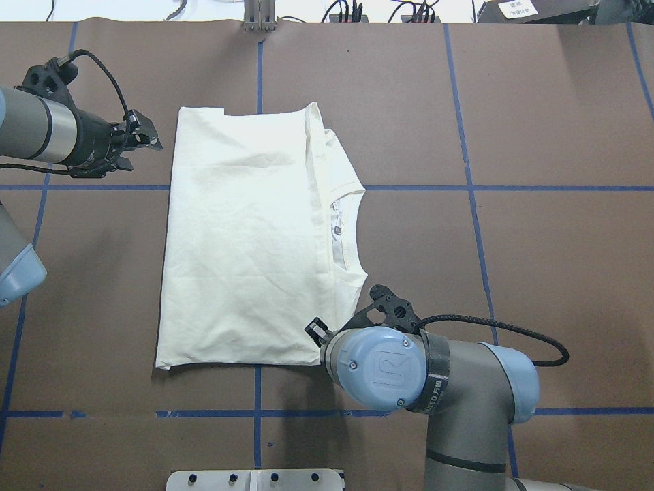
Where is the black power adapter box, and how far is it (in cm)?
(491, 11), 112.2 cm
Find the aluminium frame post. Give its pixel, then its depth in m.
(259, 16), 0.992 m
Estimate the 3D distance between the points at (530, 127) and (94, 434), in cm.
97.2
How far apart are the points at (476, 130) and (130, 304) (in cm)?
73.7
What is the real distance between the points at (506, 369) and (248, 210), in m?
0.523
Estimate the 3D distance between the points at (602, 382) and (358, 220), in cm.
48.0
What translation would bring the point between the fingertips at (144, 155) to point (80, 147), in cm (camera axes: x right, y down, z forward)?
-3.7, 2.1, -16.3
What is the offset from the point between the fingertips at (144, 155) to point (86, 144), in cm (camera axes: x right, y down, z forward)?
-2.8, 1.9, -16.6
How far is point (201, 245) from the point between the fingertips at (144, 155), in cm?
18.3
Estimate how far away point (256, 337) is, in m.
0.786
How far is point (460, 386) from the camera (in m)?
0.457
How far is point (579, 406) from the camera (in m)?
0.766
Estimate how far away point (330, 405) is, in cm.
76.3
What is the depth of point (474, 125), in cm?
94.6
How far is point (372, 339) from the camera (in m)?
0.445
